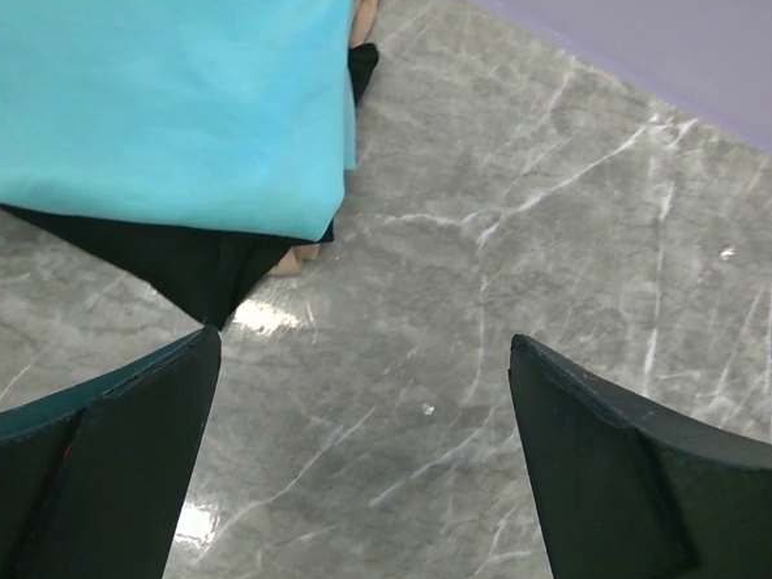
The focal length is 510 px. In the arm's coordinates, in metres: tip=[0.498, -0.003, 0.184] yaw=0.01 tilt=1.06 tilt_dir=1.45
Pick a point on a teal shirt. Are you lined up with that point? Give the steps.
Teal shirt: at (150, 85)
Spot straight below the gripper: (314, 356)
Offset right in the picture ≈ -0.086 m
Offset up in the picture ≈ 0.119 m
Picture right, in the arm's axes = (cos(yaw), sin(yaw)) = (cos(0.01), sin(0.01)) = (1.000, 0.010)
Picture up, in the arm's axes = (-sin(yaw), cos(yaw)) = (-0.010, 1.000)
Move = offset right × picture right + offset up × picture up = -0.086 × (1.000, 0.010) + 0.119 × (-0.010, 1.000) = (-0.087, 0.118) m
New position = tip + move = (0.498, -0.003) + (-0.087, 0.118) = (0.411, 0.115) m
Length of the move = √((-0.087)² + 0.118²) = 0.147 m
Lined up (within 0.02 m)? 0.147 ≥ 0.02, so no
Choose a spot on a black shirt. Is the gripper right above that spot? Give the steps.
Black shirt: at (191, 262)
Spot straight below the gripper: (314, 356)
Offset right in the picture ≈ -0.070 m
Offset up in the picture ≈ 0.047 m
Picture right, in the arm's axes = (cos(yaw), sin(yaw)) = (cos(0.01), sin(0.01)) = (1.000, 0.010)
Picture up, in the arm's axes = (-sin(yaw), cos(yaw)) = (-0.010, 1.000)
Move = offset right × picture right + offset up × picture up = -0.070 × (1.000, 0.010) + 0.047 × (-0.010, 1.000) = (-0.070, 0.046) m
New position = tip + move = (0.498, -0.003) + (-0.070, 0.046) = (0.428, 0.043) m
Length of the move = √((-0.070)² + 0.046²) = 0.084 m
Lined up (within 0.02 m)? 0.084 ≥ 0.02, so no
